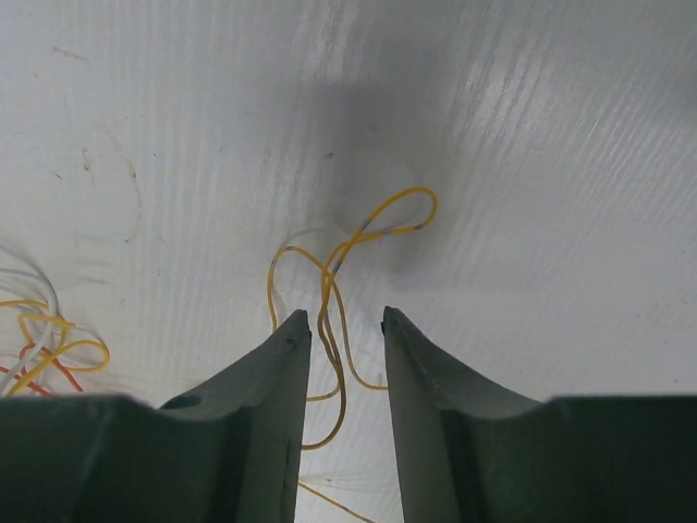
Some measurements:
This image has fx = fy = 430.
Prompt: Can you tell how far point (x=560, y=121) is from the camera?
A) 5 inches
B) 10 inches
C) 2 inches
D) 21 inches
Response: A

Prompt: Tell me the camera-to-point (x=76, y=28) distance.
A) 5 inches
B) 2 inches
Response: A

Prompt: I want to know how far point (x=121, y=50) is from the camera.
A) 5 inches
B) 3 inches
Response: A

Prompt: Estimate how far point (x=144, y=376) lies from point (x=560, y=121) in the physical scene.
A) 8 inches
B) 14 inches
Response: A

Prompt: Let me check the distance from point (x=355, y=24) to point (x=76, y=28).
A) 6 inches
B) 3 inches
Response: B

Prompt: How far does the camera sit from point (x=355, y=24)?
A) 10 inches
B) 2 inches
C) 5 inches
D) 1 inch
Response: C

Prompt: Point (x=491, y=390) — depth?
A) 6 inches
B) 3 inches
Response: B

